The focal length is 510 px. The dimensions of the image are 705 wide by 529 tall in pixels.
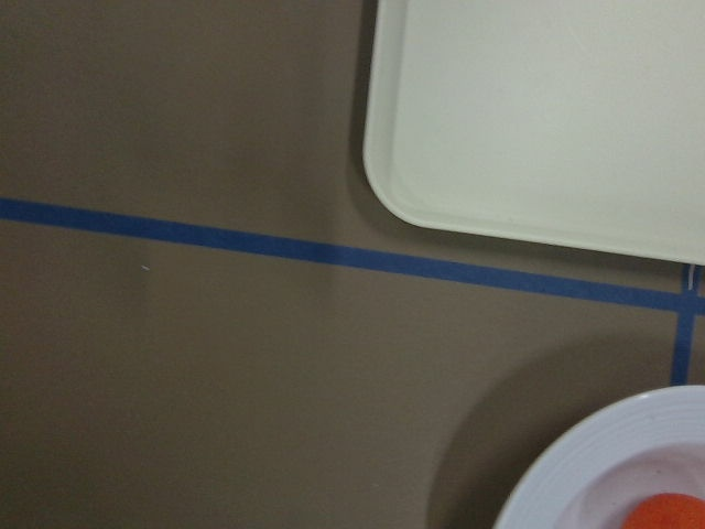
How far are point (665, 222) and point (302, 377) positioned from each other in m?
0.221

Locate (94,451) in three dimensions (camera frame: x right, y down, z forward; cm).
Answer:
(-13.3, 9.4, 26.2)

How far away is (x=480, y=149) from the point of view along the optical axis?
27.8 cm

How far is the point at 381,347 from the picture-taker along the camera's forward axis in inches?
10.87

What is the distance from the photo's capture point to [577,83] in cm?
28.5

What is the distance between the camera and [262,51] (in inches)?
10.57

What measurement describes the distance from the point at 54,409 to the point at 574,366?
0.909ft

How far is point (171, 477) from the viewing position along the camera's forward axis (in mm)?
266

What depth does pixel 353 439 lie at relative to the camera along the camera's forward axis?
0.901 ft

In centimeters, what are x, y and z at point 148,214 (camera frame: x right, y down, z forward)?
(-10.5, -2.7, 26.4)

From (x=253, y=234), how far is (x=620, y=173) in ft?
0.675

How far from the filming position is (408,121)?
0.274 meters

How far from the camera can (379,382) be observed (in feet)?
0.906

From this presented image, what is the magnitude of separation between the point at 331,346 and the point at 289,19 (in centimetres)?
17.4

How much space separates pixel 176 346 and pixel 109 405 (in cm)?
4.5

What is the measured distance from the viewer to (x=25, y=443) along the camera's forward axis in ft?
0.849

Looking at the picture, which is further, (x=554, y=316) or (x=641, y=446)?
(x=554, y=316)

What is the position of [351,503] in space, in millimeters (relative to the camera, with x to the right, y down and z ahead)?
(-1, 126, 275)

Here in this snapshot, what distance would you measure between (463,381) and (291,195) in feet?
0.450
